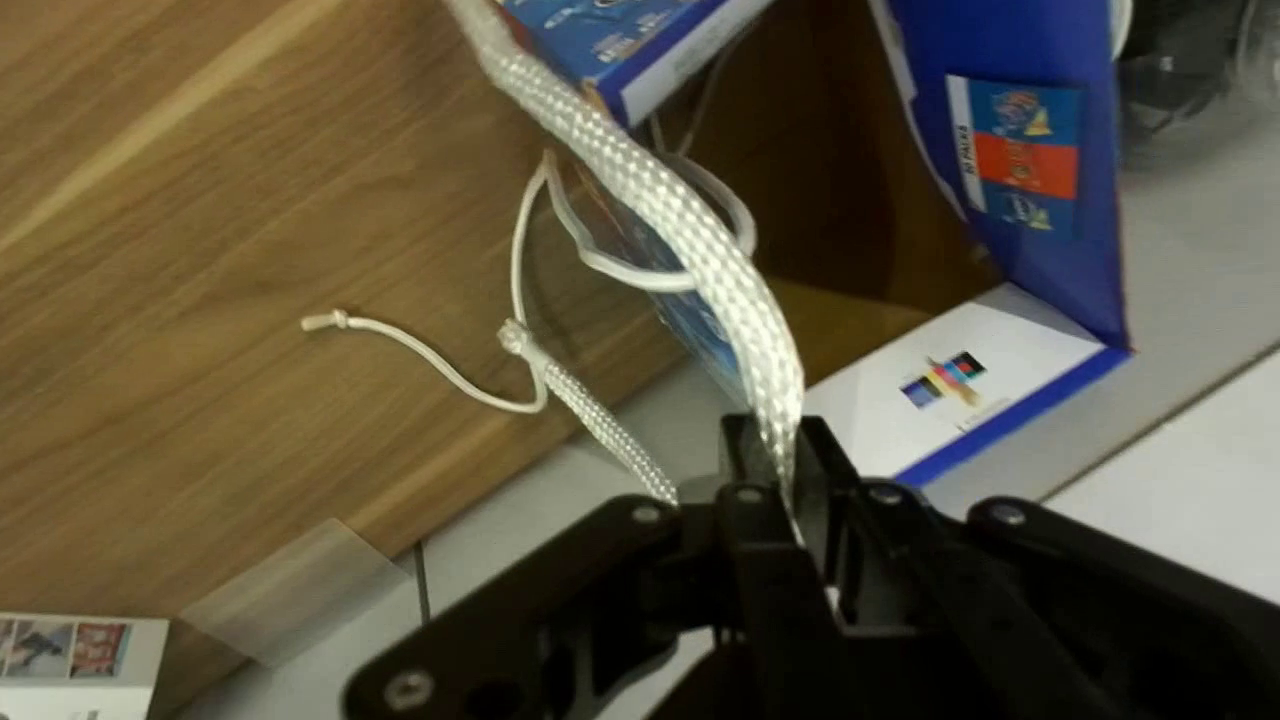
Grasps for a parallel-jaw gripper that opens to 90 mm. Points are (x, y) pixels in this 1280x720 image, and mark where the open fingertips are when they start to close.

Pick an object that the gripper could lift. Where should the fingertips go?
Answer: [[609, 477], [625, 401]]

